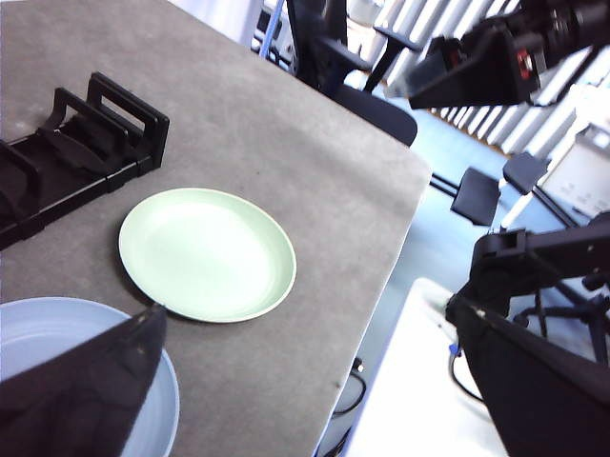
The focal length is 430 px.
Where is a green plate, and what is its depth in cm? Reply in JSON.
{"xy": [207, 253], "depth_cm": 51.6}
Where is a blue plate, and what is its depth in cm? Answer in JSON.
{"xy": [57, 333], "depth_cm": 38.1}
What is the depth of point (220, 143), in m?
0.69
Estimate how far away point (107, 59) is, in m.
0.73
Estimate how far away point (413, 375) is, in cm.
51.4
